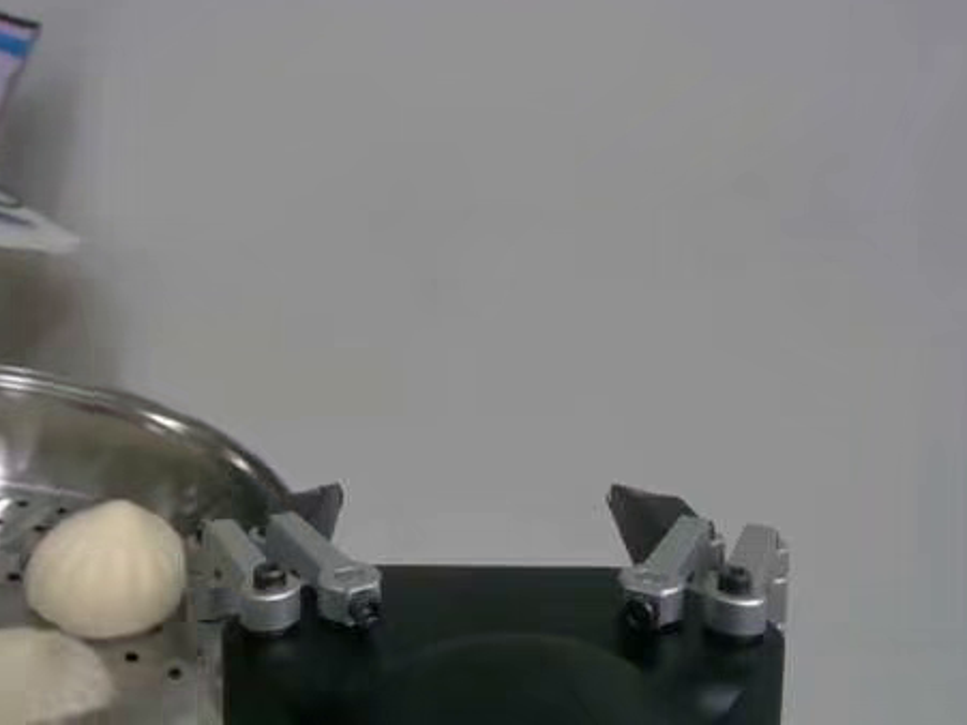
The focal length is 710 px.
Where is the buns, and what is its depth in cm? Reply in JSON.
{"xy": [103, 565], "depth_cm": 34.2}
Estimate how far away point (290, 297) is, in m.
0.72
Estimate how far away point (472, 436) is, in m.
0.57
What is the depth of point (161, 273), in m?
0.88
